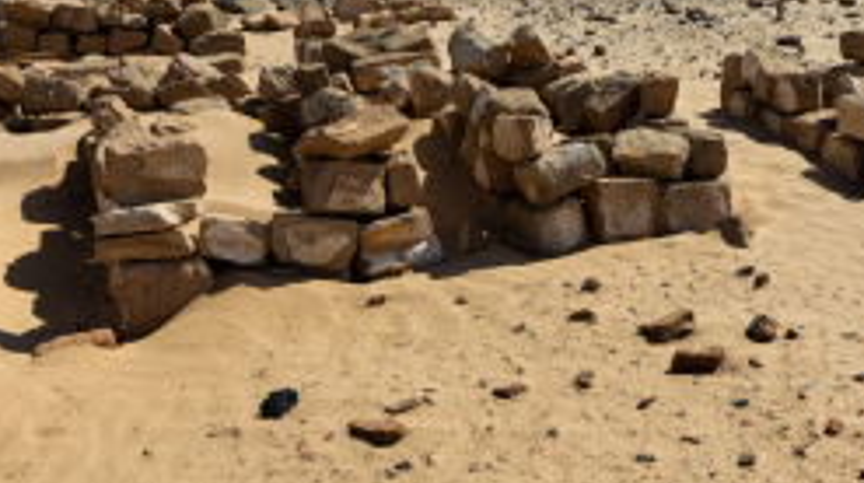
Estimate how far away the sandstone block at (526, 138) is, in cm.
679.3
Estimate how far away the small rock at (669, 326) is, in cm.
557.8
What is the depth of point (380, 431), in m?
4.797
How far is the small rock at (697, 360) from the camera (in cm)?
522.7
